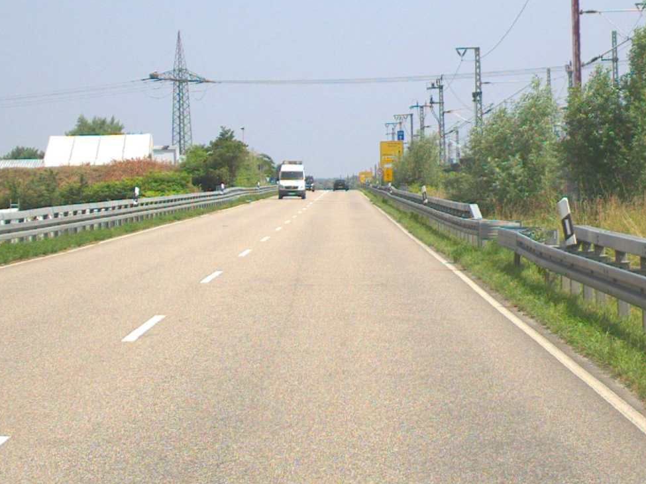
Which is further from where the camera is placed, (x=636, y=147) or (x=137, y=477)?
(x=636, y=147)

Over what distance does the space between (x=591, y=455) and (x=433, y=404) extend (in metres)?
2.94

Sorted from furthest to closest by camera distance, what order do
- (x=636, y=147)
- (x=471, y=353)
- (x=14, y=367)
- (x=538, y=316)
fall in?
(x=636, y=147), (x=538, y=316), (x=471, y=353), (x=14, y=367)

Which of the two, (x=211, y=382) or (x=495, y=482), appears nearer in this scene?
(x=495, y=482)

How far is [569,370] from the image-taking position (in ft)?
59.2

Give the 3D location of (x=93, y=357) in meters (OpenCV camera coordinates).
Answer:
(-1.94, 0.97, 19.27)

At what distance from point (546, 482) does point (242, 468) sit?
1.66 meters

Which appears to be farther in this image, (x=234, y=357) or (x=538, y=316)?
(x=538, y=316)

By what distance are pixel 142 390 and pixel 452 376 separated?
8.55ft

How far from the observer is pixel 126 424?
14.2 meters

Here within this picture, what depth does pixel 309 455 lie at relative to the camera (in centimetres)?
1258

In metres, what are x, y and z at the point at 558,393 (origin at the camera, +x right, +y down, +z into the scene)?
(1.69, 1.08, 16.24)

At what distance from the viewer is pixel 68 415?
1467cm

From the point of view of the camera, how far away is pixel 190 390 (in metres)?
16.3

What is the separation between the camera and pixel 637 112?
170 ft

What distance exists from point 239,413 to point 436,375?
3177 millimetres

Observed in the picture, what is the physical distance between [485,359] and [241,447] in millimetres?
6593

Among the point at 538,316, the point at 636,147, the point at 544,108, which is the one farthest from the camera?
the point at 544,108

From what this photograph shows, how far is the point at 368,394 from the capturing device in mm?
16007

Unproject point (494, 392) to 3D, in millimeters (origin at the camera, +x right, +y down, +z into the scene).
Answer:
(1240, 1082, 16400)

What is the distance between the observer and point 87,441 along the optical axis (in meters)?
13.2

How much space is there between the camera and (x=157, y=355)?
1925 centimetres

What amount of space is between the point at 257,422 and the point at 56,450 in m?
1.88
